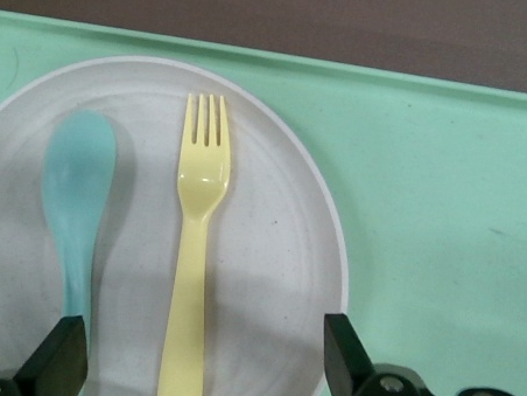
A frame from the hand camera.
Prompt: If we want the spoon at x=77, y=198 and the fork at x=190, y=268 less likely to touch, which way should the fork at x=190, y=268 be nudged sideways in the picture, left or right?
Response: right

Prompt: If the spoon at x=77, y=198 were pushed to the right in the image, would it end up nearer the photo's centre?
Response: yes

